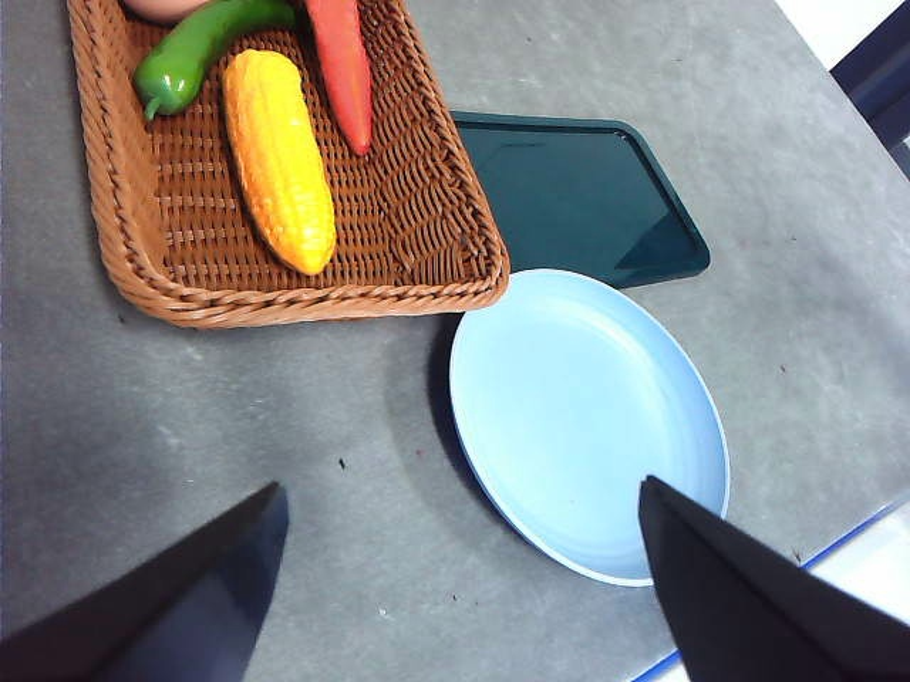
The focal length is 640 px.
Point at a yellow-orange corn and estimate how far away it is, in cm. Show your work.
Location: (270, 131)
Endpoints: (250, 50), (308, 273)
Apparent size = √((308 - 250)² + (273 - 50)²) = 230 px
Actual size ≈ 12.9 cm
Depth = focal length × actual size / apparent size = 640 × 12.9 / 230 = 35.9 cm
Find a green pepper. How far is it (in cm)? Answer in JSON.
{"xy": [168, 77], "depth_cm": 34.1}
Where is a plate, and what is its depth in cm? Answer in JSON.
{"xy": [579, 398], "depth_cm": 41.9}
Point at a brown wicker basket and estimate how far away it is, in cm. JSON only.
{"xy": [421, 249], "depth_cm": 38.5}
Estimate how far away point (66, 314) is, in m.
0.301
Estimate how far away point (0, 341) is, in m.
0.283
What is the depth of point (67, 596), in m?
0.251
